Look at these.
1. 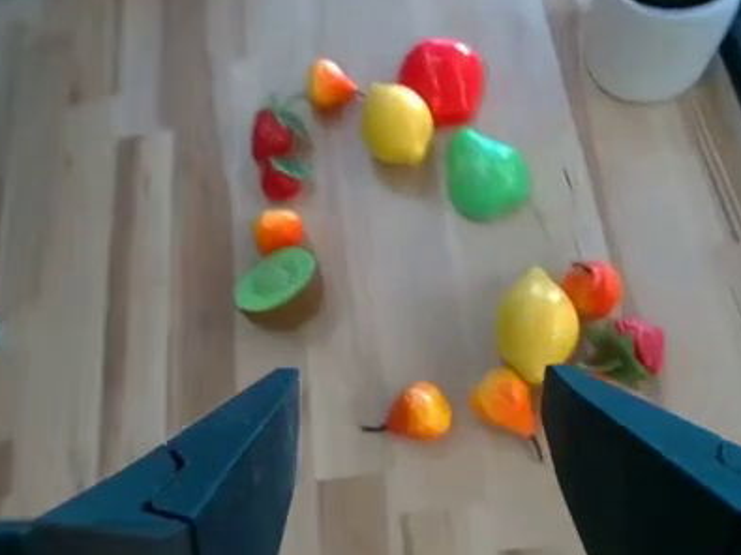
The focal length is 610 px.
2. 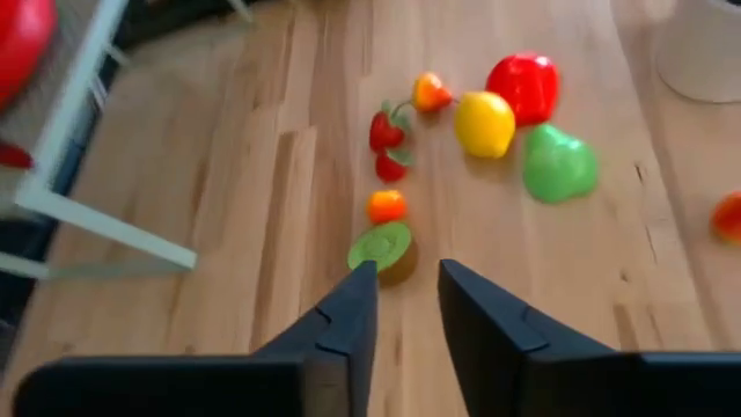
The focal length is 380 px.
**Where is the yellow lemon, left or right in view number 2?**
Right.

